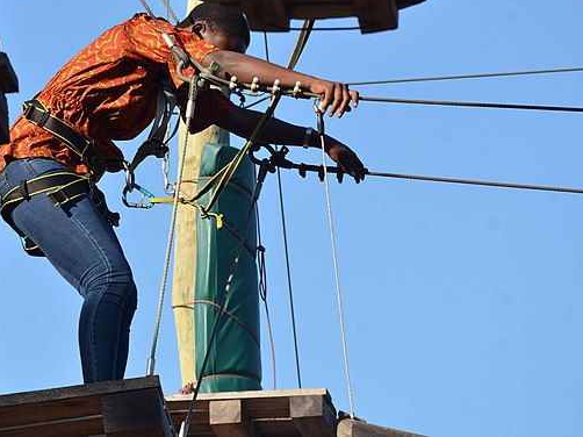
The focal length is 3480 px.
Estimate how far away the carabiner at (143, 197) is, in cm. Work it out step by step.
Endpoints: (122, 197), (155, 197)
Real size ≈ 11.1 cm
Apparent size = 155 - 122 = 33 px
Depth = focal length × real size / apparent size = 3480 × 11.1 / 33 = 1170.5 cm
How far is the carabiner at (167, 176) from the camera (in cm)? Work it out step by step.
Endpoints: (167, 150), (171, 196)
Real size ≈ 15.5 cm
Apparent size = √((171 - 167)² + (196 - 150)²) = 46 px
Depth = focal length × real size / apparent size = 3480 × 15.5 / 46 = 1172.6 cm
